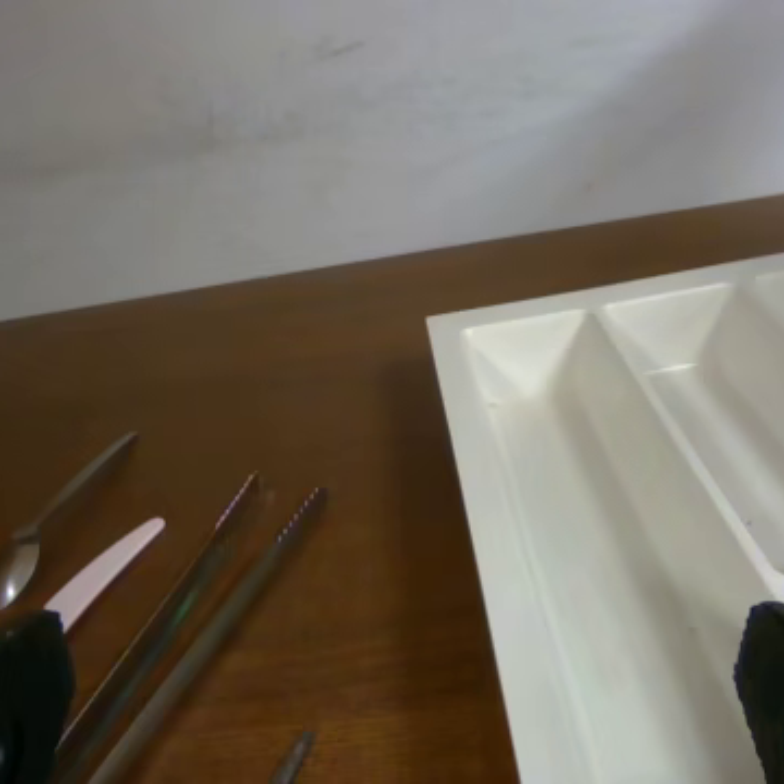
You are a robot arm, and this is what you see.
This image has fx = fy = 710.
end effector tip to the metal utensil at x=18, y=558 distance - 0.335m
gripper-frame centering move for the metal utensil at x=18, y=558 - left: 0.200m, then down: 0.161m
